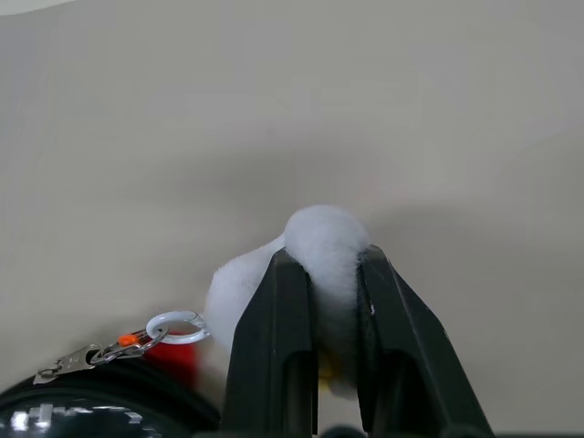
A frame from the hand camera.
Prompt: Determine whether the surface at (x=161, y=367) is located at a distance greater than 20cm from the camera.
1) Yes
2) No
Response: 2

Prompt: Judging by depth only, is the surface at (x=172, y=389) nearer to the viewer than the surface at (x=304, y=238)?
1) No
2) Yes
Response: 1

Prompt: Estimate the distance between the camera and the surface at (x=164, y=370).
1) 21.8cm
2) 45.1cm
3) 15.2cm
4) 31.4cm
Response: 3

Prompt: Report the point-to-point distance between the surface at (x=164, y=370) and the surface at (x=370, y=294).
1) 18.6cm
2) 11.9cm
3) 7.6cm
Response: 2

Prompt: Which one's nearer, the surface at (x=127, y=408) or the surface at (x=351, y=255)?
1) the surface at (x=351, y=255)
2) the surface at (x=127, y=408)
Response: 1

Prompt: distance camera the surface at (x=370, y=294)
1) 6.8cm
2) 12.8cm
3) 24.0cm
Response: 1

